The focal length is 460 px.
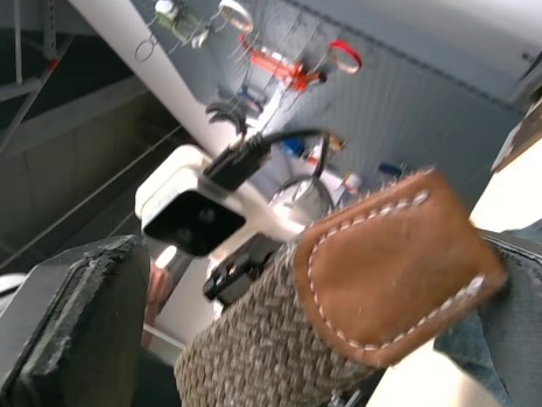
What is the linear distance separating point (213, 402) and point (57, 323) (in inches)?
3.28

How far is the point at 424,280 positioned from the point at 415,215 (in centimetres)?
1.2

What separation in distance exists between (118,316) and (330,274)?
40mm

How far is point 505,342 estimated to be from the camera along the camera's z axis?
86mm

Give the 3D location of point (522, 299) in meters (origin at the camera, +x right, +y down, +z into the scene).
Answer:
(0.044, 0.016, 0.077)

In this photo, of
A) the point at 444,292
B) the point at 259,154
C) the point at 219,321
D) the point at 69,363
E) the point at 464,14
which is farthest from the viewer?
the point at 464,14

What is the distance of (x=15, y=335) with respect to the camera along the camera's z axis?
0.060 meters

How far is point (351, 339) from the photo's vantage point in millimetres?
87

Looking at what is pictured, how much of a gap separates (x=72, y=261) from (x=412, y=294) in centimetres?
6.0

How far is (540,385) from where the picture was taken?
72 millimetres

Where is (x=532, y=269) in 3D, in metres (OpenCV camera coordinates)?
(0.044, 0.011, 0.075)

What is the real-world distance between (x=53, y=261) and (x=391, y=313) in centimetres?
6.0

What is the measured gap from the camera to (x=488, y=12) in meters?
0.895

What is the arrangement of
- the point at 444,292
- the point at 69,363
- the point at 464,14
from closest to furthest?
the point at 69,363, the point at 444,292, the point at 464,14

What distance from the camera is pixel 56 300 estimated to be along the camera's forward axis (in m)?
0.066

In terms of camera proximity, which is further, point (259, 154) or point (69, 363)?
point (259, 154)

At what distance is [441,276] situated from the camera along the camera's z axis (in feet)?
0.272

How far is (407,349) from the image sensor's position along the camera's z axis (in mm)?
85

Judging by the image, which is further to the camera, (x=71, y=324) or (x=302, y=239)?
(x=302, y=239)

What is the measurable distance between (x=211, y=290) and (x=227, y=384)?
0.131 m

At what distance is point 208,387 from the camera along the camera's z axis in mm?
135

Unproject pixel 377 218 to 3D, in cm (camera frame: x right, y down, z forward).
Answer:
(2.0, 0.3, 8.6)
